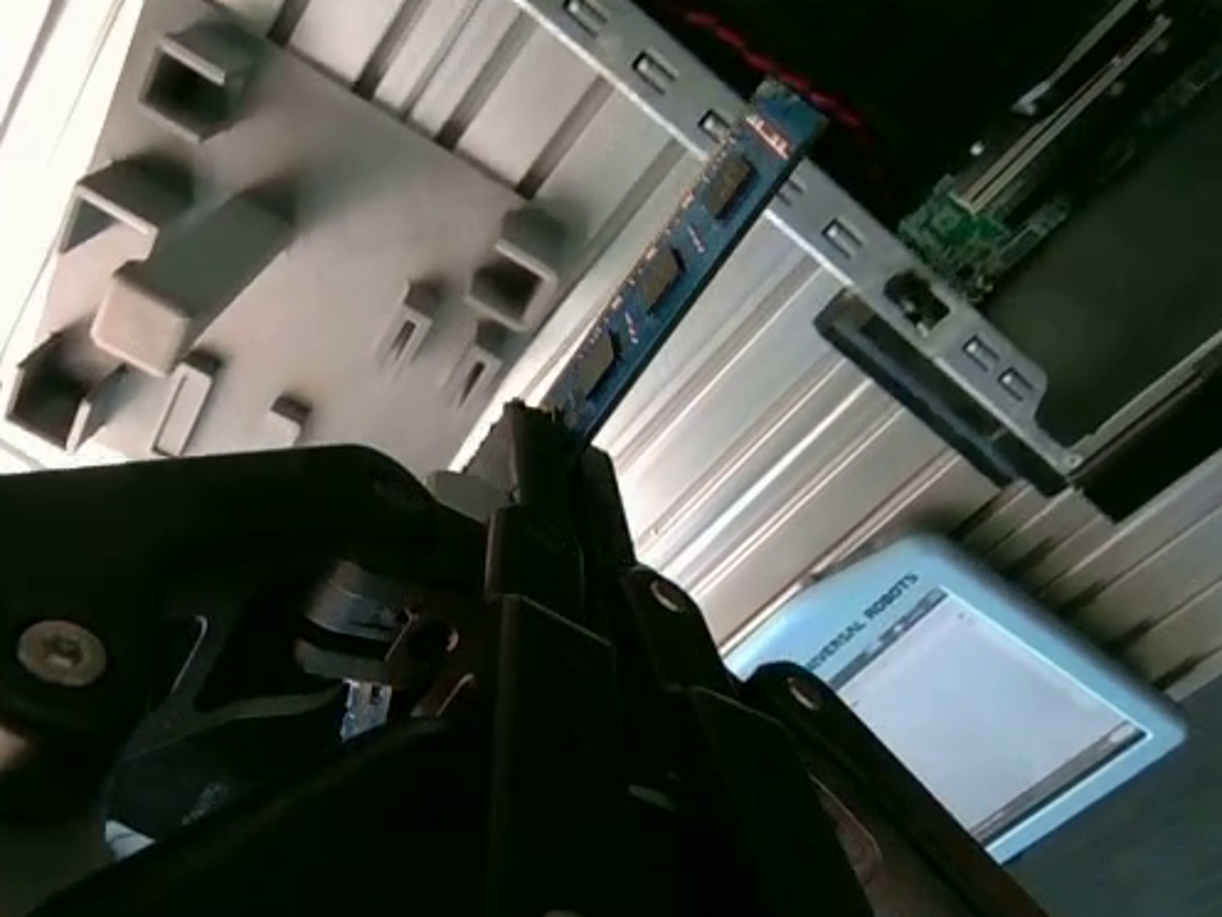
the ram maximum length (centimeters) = 6
